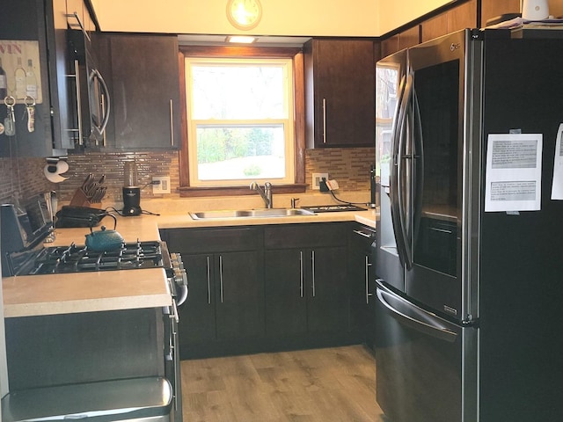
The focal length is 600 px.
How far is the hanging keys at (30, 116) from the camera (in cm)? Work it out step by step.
Opposite edges: (30, 96), (29, 132)
Physical size ≈ 11.3 cm
Size in pixels = √((30 − 29)² + (132 − 96)²) = 36 px
Distance = focal length × physical size ÷ size in pixels = 600 × 11.3 ÷ 36 = 188.3 cm
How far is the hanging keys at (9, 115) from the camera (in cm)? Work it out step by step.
Opposite edges: (9, 95), (9, 136)
Physical size ≈ 12.5 cm
Size in pixels = 136 − 95 = 41 px
Distance = focal length × physical size ÷ size in pixels = 600 × 12.5 ÷ 41 = 182.9 cm
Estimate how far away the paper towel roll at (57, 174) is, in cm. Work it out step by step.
Opposite edges: (43, 169), (68, 169)
Physical size ≈ 14.6 cm
Size in pixels = 68 − 43 = 25 px
Distance = focal length × physical size ÷ size in pixels = 600 × 14.6 ÷ 25 = 350.4 cm
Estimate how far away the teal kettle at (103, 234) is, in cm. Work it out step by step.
Opposite edges: (84, 239), (124, 239)
Physical size ≈ 16.3 cm
Size in pixels = 124 − 84 = 40 px
Distance = focal length × physical size ÷ size in pixels = 600 × 16.3 ÷ 40 = 244.5 cm
